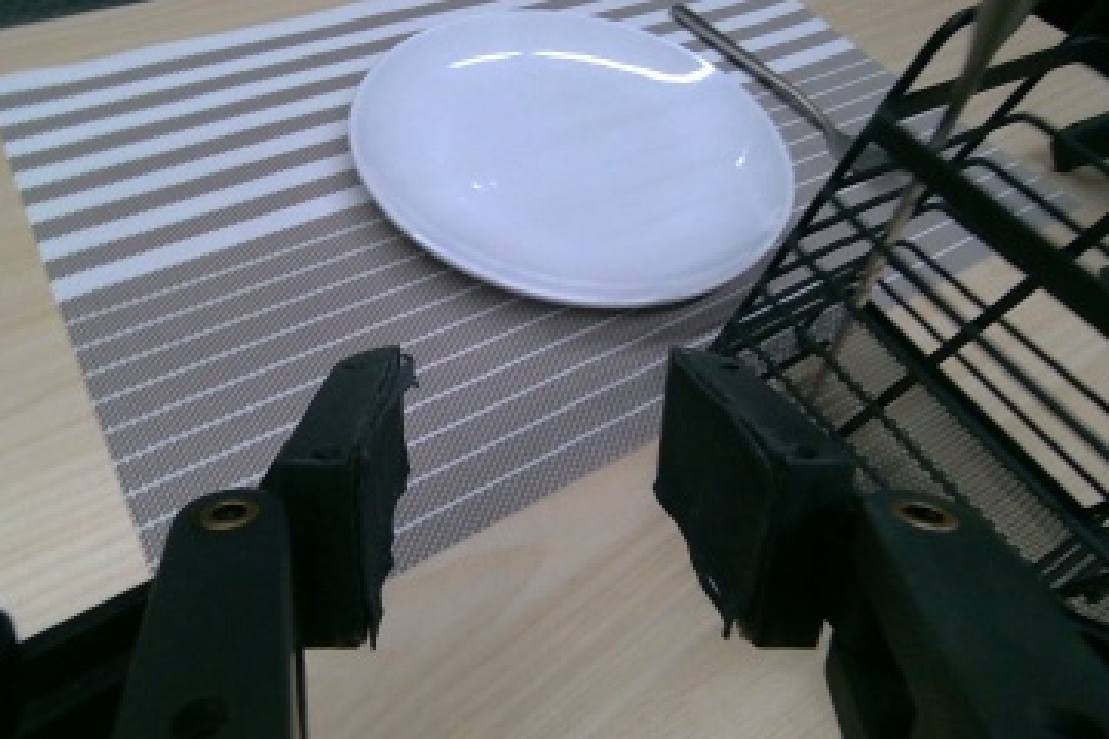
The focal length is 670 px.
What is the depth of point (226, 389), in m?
0.235
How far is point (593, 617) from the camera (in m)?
0.204
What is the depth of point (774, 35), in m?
0.400
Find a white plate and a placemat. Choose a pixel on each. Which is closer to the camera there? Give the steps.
White plate: at (568, 158), depth ≈ 31.3 cm
Placemat: at (232, 269), depth ≈ 26.5 cm
Compare the depths: 26.5 < 31.3
Closer to the camera: placemat
